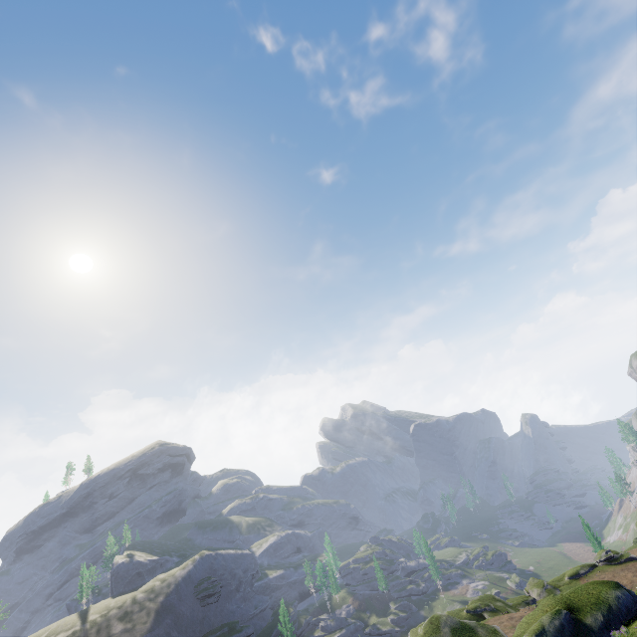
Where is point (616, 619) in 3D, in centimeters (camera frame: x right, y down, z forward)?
(2344, 2368, 2505)

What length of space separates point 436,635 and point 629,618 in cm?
1574

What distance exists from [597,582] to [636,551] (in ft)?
175

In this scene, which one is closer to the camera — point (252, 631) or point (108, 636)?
point (108, 636)

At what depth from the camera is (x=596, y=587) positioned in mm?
27031

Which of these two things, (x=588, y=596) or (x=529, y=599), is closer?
(x=588, y=596)

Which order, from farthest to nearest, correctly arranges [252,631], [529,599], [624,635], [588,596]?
[252,631] > [529,599] > [588,596] > [624,635]

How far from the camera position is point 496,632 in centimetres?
3003

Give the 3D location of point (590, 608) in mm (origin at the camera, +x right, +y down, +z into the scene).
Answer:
(22275, 23741, 26062)

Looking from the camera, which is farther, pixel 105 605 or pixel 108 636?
pixel 105 605

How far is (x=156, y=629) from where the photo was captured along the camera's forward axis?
74.0m

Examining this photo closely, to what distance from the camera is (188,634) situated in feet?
252

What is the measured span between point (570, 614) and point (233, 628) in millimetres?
83641

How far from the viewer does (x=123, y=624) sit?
73562mm

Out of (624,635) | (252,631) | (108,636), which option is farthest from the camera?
(252,631)

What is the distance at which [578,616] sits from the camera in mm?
26016

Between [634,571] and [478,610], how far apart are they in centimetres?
2594

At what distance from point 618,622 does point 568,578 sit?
3767 cm

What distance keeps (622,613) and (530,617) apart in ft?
22.3

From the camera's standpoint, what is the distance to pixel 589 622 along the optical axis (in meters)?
25.4

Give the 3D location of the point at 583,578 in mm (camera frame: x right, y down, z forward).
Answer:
(42994, 42187, 51625)

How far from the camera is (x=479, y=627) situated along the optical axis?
101 ft

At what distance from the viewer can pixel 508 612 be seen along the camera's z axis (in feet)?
151
